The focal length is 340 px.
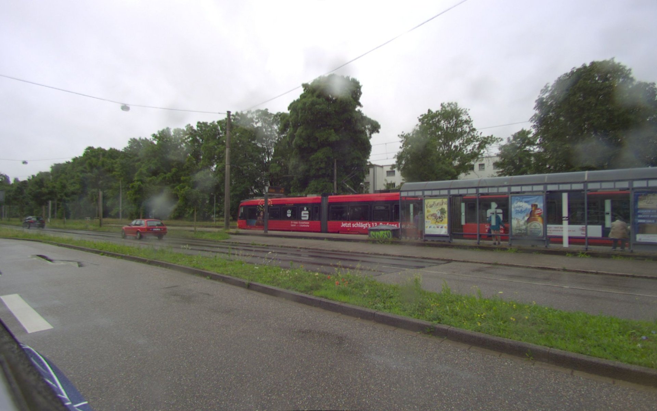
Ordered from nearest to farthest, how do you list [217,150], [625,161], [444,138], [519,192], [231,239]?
1. [519,192]
2. [231,239]
3. [625,161]
4. [217,150]
5. [444,138]

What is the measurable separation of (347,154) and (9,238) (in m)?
33.2

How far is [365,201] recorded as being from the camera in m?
26.1

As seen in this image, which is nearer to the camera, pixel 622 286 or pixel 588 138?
pixel 622 286

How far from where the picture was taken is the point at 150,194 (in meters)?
32.0

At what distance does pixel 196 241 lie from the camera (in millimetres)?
24102

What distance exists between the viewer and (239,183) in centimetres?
4777

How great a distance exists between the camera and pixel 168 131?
229 feet

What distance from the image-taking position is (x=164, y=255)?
423 inches

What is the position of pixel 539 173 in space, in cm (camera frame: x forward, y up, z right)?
(4335, 382, 2737)

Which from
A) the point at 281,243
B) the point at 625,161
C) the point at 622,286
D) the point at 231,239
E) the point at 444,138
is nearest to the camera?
the point at 622,286

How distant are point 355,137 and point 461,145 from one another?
92.1ft

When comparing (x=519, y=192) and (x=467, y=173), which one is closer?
(x=519, y=192)

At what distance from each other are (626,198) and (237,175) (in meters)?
50.9

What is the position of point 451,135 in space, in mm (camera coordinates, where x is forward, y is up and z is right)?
(59193, 11676, 22202)

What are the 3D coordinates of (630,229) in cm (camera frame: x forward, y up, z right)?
(1246, -88, 1123)

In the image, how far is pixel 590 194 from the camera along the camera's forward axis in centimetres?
1296

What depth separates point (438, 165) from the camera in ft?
156

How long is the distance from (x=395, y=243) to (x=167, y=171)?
211 feet

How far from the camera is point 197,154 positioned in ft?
203

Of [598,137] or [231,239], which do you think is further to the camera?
[598,137]

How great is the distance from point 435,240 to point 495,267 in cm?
517

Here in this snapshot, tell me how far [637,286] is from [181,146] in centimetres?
7348
